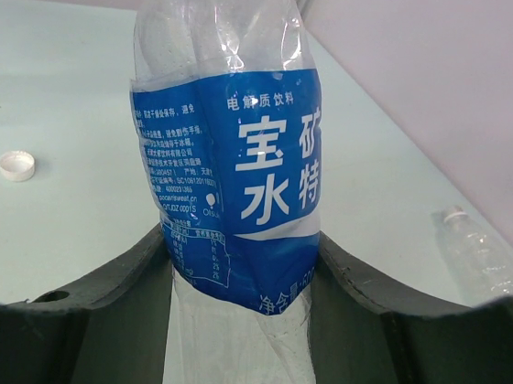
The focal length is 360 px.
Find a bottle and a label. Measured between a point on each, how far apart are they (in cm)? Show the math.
Bottle: at (486, 273), depth ≈ 43.6 cm
Label: at (230, 142), depth ≈ 8.6 cm
Gap in the image plane ≈ 32.6 cm
Depth gap = 43.6 − 8.6 = 35.0 cm
Distance = √(gap in the image plane² + depth gap²) = √(32.6² + 35.0²) = 47.8 cm
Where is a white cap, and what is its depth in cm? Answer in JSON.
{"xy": [16, 164], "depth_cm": 36.0}
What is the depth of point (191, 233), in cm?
10.5
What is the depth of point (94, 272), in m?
0.093
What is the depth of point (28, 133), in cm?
39.8
